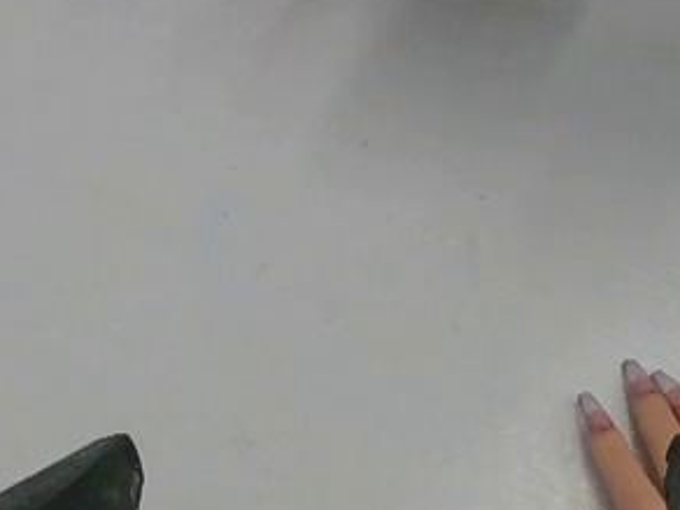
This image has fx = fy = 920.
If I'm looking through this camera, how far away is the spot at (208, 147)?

Approx. 0.471 meters

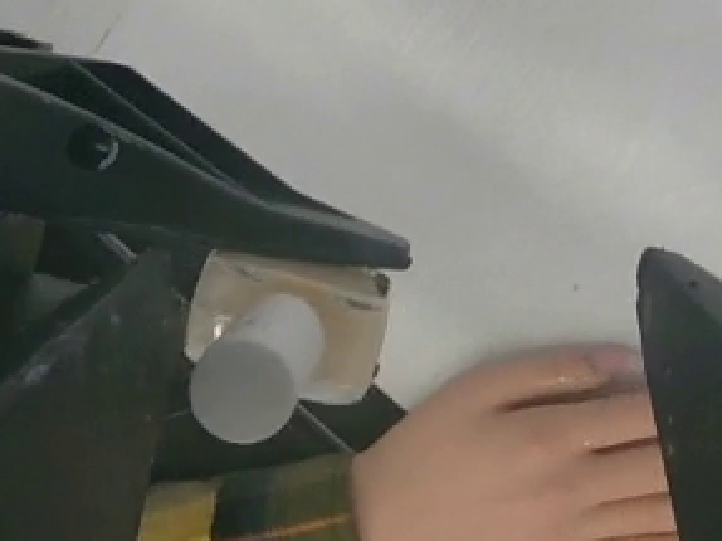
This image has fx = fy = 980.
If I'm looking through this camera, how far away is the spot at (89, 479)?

Approx. 0.115 meters

